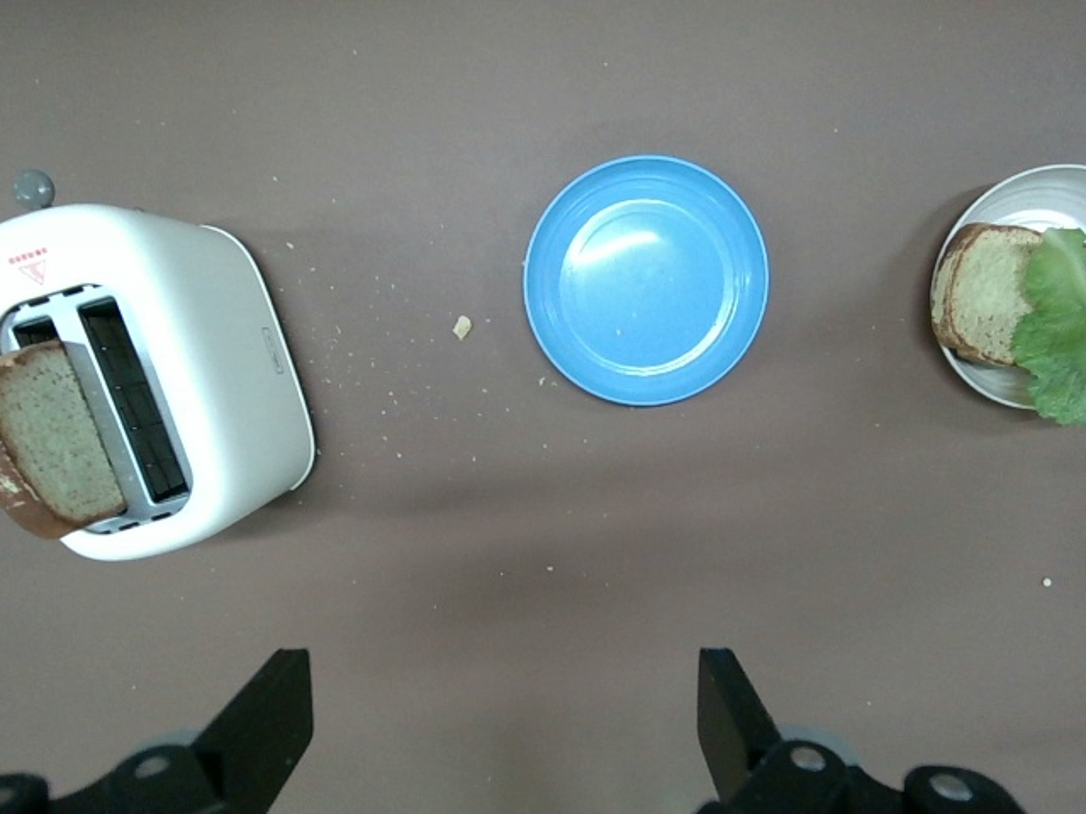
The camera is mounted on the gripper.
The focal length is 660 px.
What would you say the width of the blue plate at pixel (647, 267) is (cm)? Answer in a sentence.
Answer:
Width-wise, the blue plate at pixel (647, 267) comes in at 19.6 cm.
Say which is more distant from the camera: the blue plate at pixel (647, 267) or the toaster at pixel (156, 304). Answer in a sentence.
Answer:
When the blue plate at pixel (647, 267) and the toaster at pixel (156, 304) are compared by camera distance, the farther is the blue plate.
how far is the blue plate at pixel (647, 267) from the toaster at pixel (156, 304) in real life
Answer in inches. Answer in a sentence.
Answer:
The toaster at pixel (156, 304) and the blue plate at pixel (647, 267) are 13.9 in apart.
